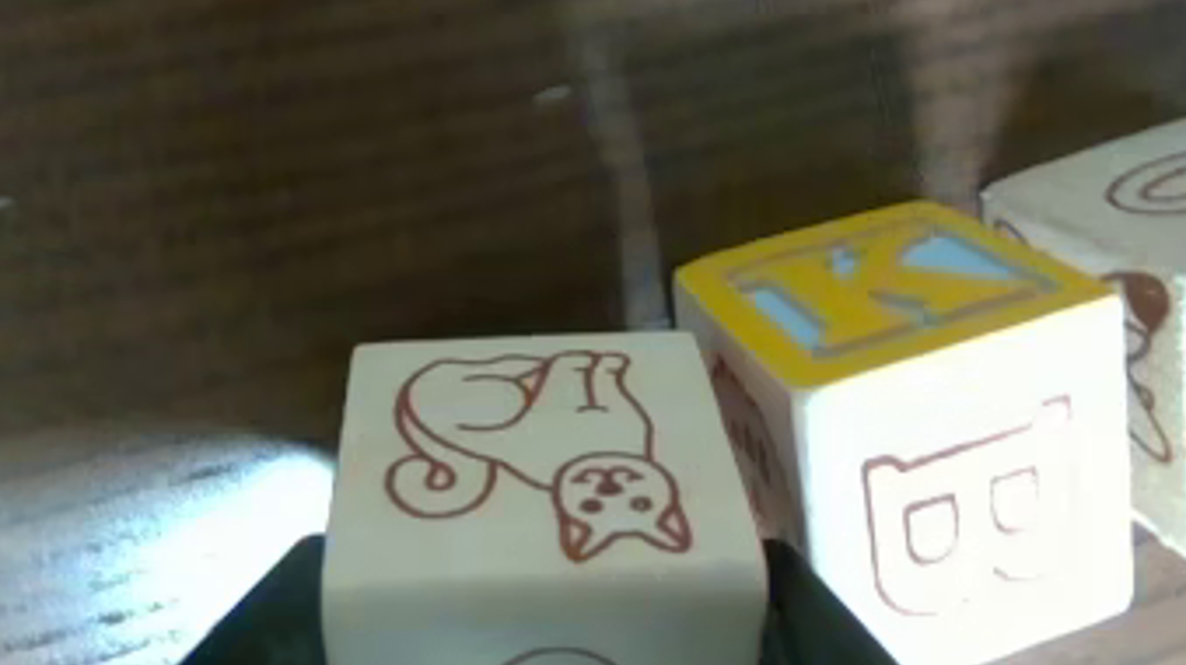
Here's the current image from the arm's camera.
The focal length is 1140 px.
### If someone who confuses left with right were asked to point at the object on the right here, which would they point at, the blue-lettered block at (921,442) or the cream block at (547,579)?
the cream block

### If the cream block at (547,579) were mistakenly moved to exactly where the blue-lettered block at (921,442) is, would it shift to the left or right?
right

